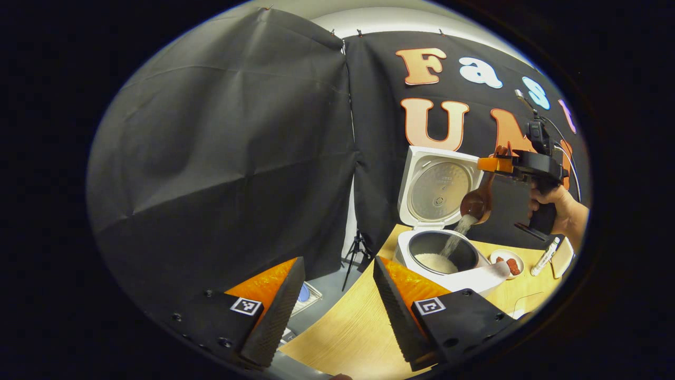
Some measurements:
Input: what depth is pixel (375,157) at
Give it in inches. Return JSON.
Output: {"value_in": 37.2}
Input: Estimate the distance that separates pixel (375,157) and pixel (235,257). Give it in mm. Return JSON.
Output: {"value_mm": 889}
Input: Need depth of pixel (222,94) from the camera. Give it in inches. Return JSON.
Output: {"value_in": 12.1}
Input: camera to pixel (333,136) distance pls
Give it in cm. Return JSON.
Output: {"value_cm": 78.7}
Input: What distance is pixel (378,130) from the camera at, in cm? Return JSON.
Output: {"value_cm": 88.1}
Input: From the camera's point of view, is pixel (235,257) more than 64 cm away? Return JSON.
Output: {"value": false}
